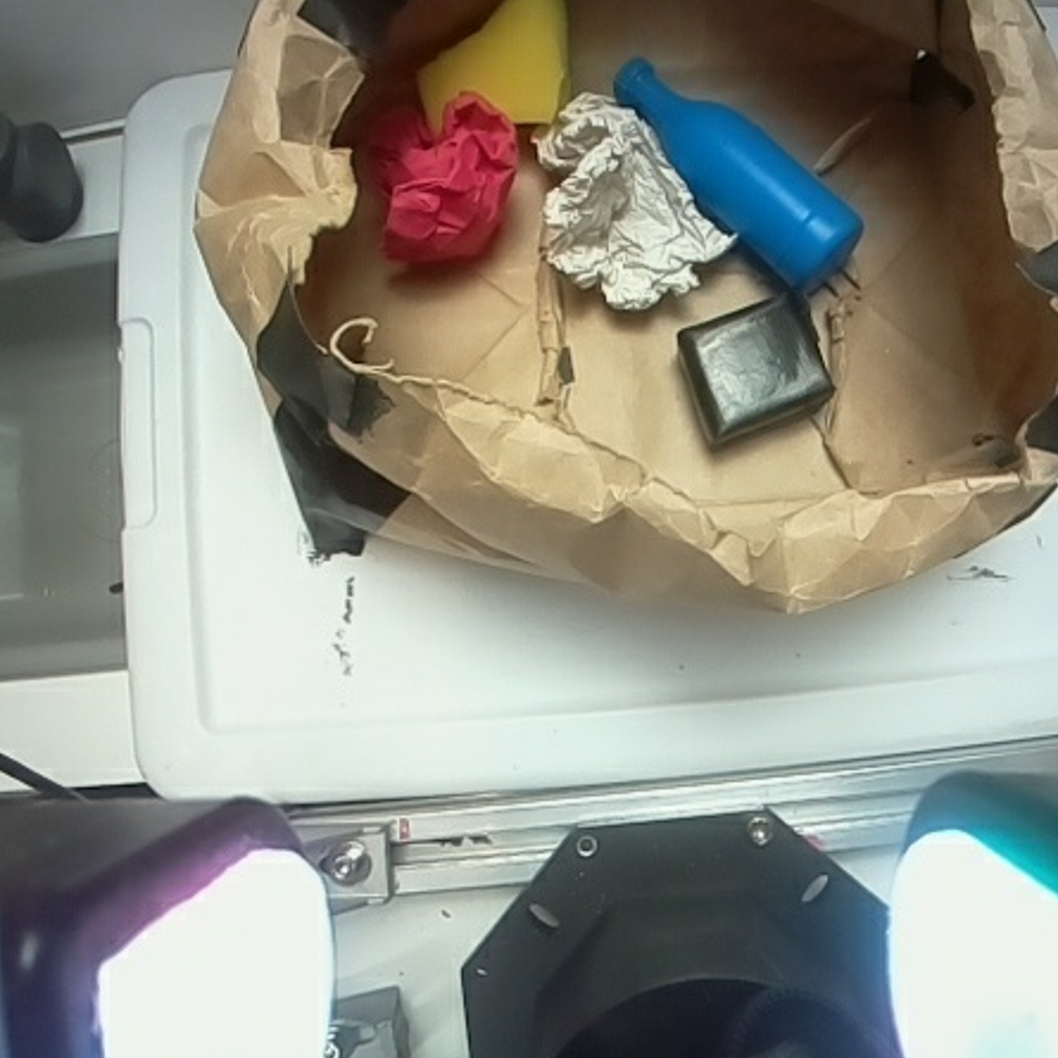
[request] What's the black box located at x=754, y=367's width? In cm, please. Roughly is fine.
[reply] 5 centimeters
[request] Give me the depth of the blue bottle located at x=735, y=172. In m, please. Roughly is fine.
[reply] 0.28 meters
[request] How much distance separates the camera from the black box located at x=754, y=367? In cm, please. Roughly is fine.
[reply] 28 centimeters
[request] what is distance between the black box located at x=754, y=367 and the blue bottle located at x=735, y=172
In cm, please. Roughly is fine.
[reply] 7 centimeters
